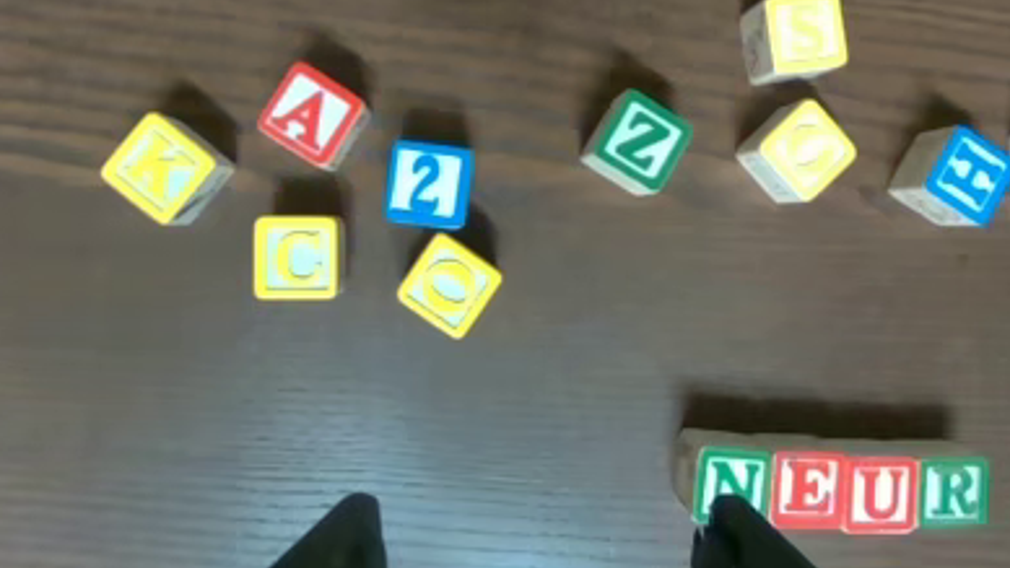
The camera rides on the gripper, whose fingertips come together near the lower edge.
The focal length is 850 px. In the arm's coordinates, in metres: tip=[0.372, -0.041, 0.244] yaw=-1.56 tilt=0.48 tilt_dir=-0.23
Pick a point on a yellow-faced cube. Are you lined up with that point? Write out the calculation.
Yellow-faced cube: pixel (450, 286)
Going straight down, the gripper lands at: (458, 339)
Offset right in the image ≈ -0.003 m
Offset up in the image ≈ 0.020 m
Image right, in the arm's axes = (cos(yaw), sin(yaw)) = (cos(-1.56), sin(-1.56)) = (0.011, -1.000)
Image up, in the arm's axes = (-sin(yaw), cos(yaw)) = (1.000, 0.011)
Move = offset right × image right + offset up × image up = -0.003 × (0.011, -1.000) + 0.020 × (1.000, 0.011) = (0.020, 0.003) m
Goal = tip + move = (0.372, -0.041) + (0.020, 0.003) = (0.392, -0.038) m
Distance to move = √(0.020² + 0.003²) = 0.02022 m
Lined up (within 0.02 m)? 0.02022 ≥ 0.02, so no
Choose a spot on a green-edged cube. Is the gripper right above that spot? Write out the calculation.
Green-edged cube: pixel (640, 141)
Going straight down, the gripper lands at: (458, 339)
Offset right in the image ≈ 0.068 m
Offset up in the image ≈ 0.074 m
Image right, in the arm's axes = (cos(yaw), sin(yaw)) = (cos(-1.56), sin(-1.56)) = (0.011, -1.000)
Image up, in the arm's axes = (-sin(yaw), cos(yaw)) = (1.000, 0.011)
Move = offset right × image right + offset up × image up = 0.068 × (0.011, -1.000) + 0.074 × (1.000, 0.011) = (0.075, -0.067) m
Goal = tip + move = (0.372, -0.041) + (0.075, -0.067) = (0.447, -0.108) m
Distance to move = √(0.075² + (-0.067)²) = 0.101 m
Lined up (within 0.02 m)? 0.101 ≥ 0.02, so no
